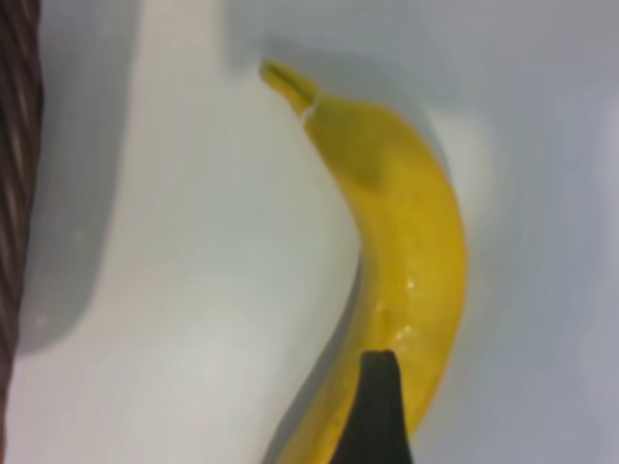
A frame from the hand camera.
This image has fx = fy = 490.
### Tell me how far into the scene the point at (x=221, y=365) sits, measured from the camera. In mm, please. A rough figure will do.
224 millimeters

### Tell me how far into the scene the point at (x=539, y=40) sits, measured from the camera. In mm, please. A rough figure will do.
222 millimeters

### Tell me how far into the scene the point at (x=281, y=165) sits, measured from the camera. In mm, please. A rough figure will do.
215 millimeters

